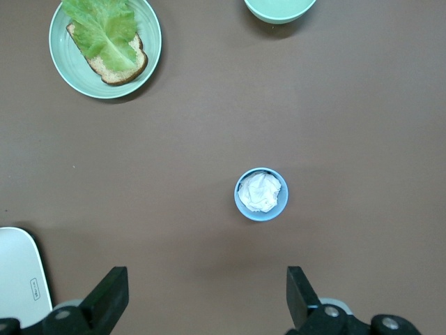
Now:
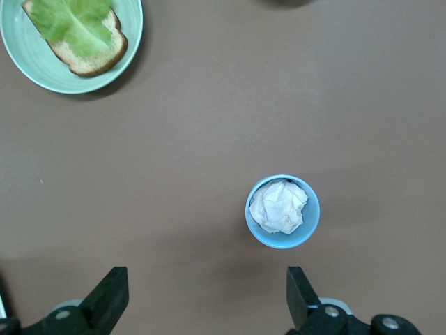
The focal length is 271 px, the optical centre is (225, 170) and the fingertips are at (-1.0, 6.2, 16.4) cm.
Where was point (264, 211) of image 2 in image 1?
[249, 195]
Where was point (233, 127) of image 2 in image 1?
[228, 130]
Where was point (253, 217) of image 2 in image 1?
[240, 199]
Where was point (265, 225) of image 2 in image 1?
[249, 205]
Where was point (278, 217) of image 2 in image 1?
[259, 199]
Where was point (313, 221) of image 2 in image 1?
[284, 203]
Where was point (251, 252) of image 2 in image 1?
[238, 229]
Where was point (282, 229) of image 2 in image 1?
[262, 208]
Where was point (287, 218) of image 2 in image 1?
[266, 200]
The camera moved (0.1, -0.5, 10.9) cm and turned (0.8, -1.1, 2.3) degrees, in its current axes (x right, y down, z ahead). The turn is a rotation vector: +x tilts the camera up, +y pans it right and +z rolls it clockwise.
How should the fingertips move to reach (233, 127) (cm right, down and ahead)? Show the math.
Same point in image 1: (228, 130)
Lens distortion: small
Without the rotation = (228, 130) rotated by (-0.8, 1.1, -2.3) degrees = (232, 134)
Shift in y = 134 - 127 = 7 px, too small to triangulate
Estimated depth ≈ 38.7 cm
Right of the camera = (x - centre x) * depth / focal length = (233 - 225) * 38.7 / 271 = 1.1 cm
Down from the camera = (y - centre y) * depth / focal length = (127 - 170) * 38.7 / 271 = -6.1 cm
Offset = (right, down, depth) - fingertips = (1.1, -6.1, 38.7) - (-1.0, 6.2, 16.4) = (2.1, -12.3, 22.3) cm
If I closed now, would that point be between the fingertips? no
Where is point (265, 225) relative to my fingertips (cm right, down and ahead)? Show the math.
Same point in image 1: (249, 205)
Lens distortion: small
Without the rotation = (249, 205) rotated by (-0.8, 1.1, -2.3) degrees = (256, 208)
Shift in y = 208 - 225 = -17 px
Pixels from centre = 208 - 170 = 38 px
Depth = (focal length * move down - pixels from centre * move ahead) / shift = (271 * (-0.5) - 38 * 10.9) / (-17) = (-135.5 - 414.2) / (-17) = -549.7 / (-17) = 32.3 cm
Right of the camera = (x - centre x) * depth / focal length = (265 - 225) * 32.3 / 271 = 4.8 cm
Down from the camera = (y - centre y) * depth / focal length = (225 - 170) * 32.3 / 271 = 6.6 cm
Offset = (right, down, depth) - fingertips = (4.8, 6.6, 32.3) - (-1.0, 6.2, 16.4) = (5.8, 0.4, 15.9) cm
If I closed now, would that point be between the fingertips? no
